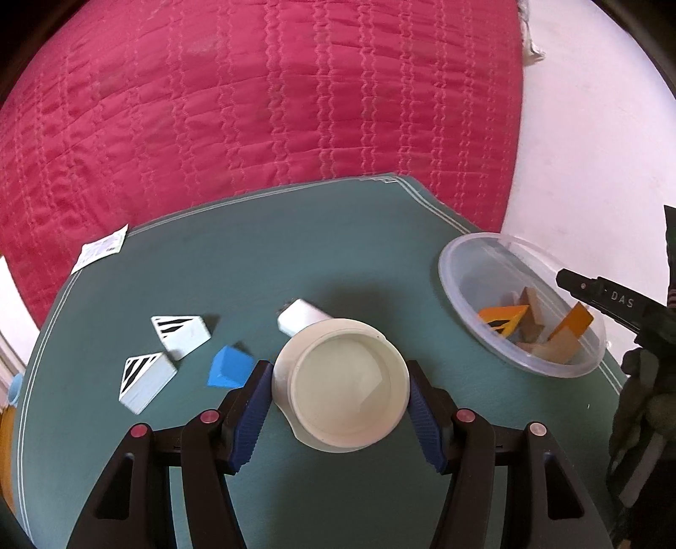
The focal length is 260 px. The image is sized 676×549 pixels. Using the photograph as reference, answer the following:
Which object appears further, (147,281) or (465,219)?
(465,219)

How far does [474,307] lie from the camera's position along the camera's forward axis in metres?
0.249

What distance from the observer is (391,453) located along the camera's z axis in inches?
6.02

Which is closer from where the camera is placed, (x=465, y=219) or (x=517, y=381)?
(x=517, y=381)

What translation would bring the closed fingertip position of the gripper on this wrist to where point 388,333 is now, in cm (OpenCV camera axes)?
(4.4, -0.1, 10.0)

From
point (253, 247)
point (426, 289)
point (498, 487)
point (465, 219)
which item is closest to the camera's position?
point (498, 487)

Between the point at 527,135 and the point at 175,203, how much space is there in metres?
1.053

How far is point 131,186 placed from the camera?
15.17 inches

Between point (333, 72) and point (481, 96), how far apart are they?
428mm

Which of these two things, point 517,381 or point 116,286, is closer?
point 517,381

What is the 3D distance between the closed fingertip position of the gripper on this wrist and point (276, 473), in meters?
0.095

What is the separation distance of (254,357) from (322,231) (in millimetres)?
216

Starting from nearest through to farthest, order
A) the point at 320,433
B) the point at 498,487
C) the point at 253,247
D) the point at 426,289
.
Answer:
the point at 320,433, the point at 498,487, the point at 426,289, the point at 253,247

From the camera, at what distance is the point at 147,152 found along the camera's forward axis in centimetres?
36.3

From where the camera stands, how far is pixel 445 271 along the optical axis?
24.4 cm

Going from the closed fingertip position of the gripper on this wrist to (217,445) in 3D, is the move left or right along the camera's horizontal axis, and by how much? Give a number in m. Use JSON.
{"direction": "left", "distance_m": 0.038}

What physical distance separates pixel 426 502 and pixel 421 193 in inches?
19.80

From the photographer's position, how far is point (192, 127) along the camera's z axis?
37.6cm

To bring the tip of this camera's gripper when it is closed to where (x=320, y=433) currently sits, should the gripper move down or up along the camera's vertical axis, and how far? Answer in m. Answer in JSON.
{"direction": "down", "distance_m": 0.021}

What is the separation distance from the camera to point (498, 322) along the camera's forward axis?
20.4 cm

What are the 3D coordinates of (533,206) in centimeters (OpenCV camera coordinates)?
(67.2, -31.1, 68.0)

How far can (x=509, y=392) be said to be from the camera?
0.179 meters

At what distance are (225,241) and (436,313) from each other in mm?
304

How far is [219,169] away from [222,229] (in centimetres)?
17.8

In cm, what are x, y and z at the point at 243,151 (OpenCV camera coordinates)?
(-19.7, -29.7, 44.9)

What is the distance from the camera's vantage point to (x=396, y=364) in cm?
10.6

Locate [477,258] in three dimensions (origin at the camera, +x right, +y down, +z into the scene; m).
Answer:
(0.177, -0.048, 0.299)
